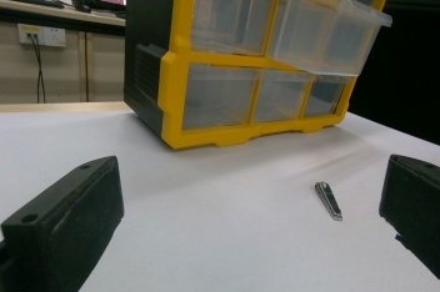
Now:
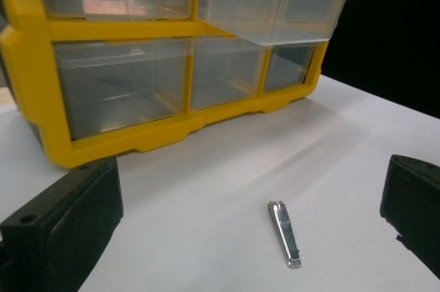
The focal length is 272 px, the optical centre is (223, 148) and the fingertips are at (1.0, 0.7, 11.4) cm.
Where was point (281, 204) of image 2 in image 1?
[326, 183]
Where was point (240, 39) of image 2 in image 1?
[295, 71]
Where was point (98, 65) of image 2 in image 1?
[207, 79]
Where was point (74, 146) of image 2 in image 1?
[181, 133]
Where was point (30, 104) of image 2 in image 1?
[169, 99]
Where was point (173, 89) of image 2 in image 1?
[240, 105]
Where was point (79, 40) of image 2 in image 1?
[202, 63]
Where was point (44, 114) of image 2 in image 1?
[174, 107]
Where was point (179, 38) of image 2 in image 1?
[254, 68]
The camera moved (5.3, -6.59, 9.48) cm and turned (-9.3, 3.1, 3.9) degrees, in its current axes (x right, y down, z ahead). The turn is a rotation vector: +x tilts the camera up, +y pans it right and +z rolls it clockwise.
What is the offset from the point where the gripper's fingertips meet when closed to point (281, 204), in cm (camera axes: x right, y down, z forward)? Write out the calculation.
Match in image 1: (326, 183)
Lens distortion: small
Corrected for the turn = (326, 183) rotated by (9.3, -3.1, -3.9) degrees = (310, 132)
Parallax in y = 132 − 204 = -72 px
Pixels from centre = 132 − 148 = -16 px
Depth = (focal length × move down − pixels from centre × move ahead) ÷ parallax = (272 × (-6.59) − (-16) × 9.48) ÷ (-72) = (-1792.48 − (-151.68)) ÷ (-72) = -1640.8 ÷ (-72) = 22.8 cm
Right of the camera = (x − centre x) × depth ÷ focal length = (281 − 223) × 22.8 ÷ 272 = 4.9 cm
Down from the camera = (y − centre y) × depth ÷ focal length = (204 − 148) × 22.8 ÷ 272 = 4.7 cm
Offset = (right, down, depth) − fingertips = (4.9, 4.7, 22.8) − (1.0, 0.7, 11.4) = (3.9, 4.0, 11.4) cm
Between the fingers? no
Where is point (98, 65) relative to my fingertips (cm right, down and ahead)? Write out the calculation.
Match in image 1: (207, 79)
Lens distortion: small
Corrected for the turn = (207, 79) rotated by (9.3, -3.1, -3.9) degrees = (184, 31)
Parallax in x = 184 − 98 = 86 px
Pixels from centre = 184 − 223 = -39 px
Depth = (focal length × move right − pixels from centre × move ahead) ÷ parallax = (272 × 5.3 − (-39) × 9.48) ÷ 86 = (1441.6 − (-369.72)) ÷ 86 = 1811.32 ÷ 86 = 21.1 cm
Right of the camera ≈ -9.8 cm
Down from the camera ≈ -6.5 cm
Offset = (right, down, depth) − fingertips = (-9.8, -6.5, 21.1) − (1.0, 0.7, 11.4) = (-10.8, -7.2, 9.7) cm
Between the fingers? no
